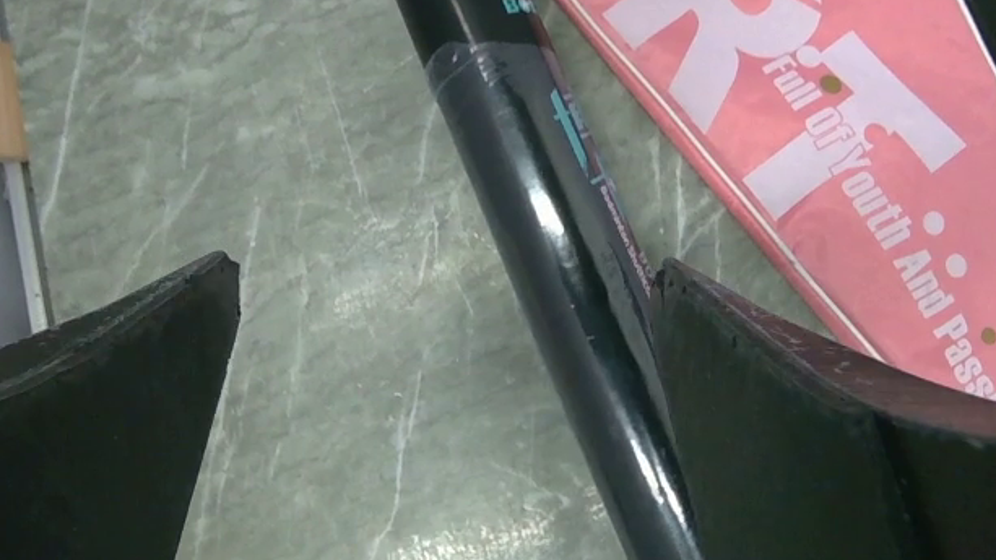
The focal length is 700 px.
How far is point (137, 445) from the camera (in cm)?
10.3
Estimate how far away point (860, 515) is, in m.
0.07
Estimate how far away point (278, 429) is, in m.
0.39
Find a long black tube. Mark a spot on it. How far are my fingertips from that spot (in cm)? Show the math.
Where the fingertips would meet: pixel (443, 266), depth ≈ 14.9 cm
Long black tube: pixel (543, 189), depth ≈ 32.9 cm
Forward = object depth − fingertip depth = 32.9 − 14.9 = 18.0 cm
Right of the fingertips ≈ 3.9 cm
Down from the fingertips ≈ -1.5 cm
Total distance = √(forward² + right² + down²) = √(18.0² + 3.9² + (-1.5)²) = 18.5 cm
